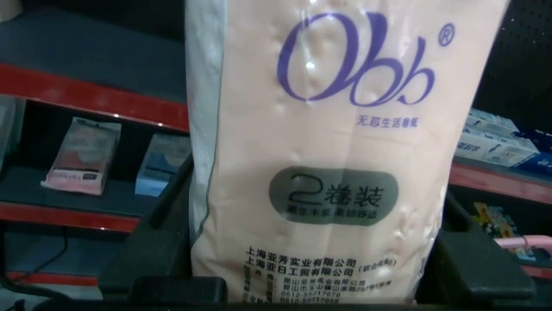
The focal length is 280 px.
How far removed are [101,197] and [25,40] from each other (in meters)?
0.409

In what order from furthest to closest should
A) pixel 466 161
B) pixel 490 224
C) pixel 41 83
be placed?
pixel 490 224
pixel 466 161
pixel 41 83

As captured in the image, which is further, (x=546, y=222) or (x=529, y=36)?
(x=546, y=222)

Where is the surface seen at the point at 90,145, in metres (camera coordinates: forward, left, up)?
(0.703, 0.453, 0.032)

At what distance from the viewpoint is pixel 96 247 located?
0.905 meters

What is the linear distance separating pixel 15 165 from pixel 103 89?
507 mm

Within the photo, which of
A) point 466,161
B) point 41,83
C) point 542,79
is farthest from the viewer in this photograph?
point 542,79

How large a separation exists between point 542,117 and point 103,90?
114.3 centimetres

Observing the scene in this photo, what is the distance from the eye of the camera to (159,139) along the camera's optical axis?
775 millimetres

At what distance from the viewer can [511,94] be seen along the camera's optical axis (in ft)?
2.526

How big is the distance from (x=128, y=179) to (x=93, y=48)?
411 mm

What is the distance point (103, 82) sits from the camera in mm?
351

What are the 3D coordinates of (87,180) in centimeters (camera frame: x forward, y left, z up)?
(66.1, 43.4, -5.1)

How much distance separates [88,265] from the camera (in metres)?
0.882

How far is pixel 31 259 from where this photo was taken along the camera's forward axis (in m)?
0.842

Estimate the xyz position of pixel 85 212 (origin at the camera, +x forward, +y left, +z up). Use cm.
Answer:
(64.6, 42.8, -12.3)

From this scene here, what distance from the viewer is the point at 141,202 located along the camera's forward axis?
2.287ft

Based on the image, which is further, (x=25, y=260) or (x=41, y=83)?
(x=25, y=260)

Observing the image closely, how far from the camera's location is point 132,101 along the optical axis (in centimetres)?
35.7

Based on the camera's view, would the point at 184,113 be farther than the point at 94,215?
No

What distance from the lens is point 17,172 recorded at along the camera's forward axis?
64.8 cm

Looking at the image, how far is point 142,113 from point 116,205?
408 millimetres

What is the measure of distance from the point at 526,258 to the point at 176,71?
1.215 meters
